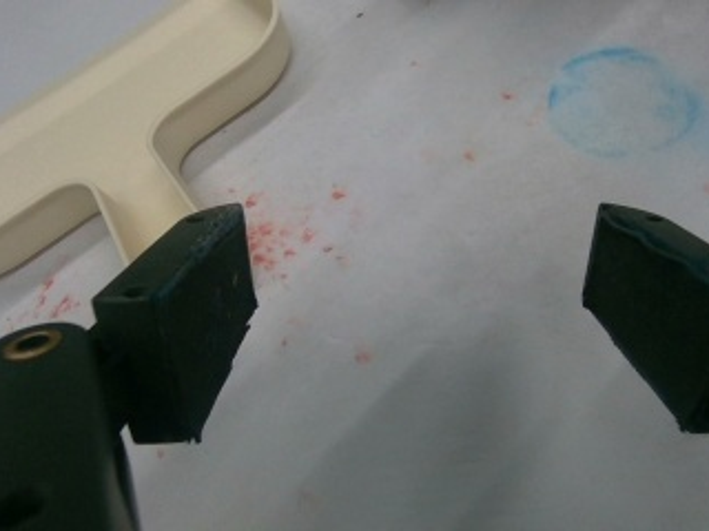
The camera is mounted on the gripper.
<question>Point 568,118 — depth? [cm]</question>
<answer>15.4 centimeters.</answer>
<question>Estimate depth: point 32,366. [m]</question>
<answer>0.070 meters.</answer>
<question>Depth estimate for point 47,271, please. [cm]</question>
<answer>18.6 centimeters.</answer>
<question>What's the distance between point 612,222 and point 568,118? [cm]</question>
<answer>7.7 centimeters.</answer>
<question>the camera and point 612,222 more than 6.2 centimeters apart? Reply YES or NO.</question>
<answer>YES.</answer>
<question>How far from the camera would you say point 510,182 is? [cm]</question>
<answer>14.9 centimeters.</answer>
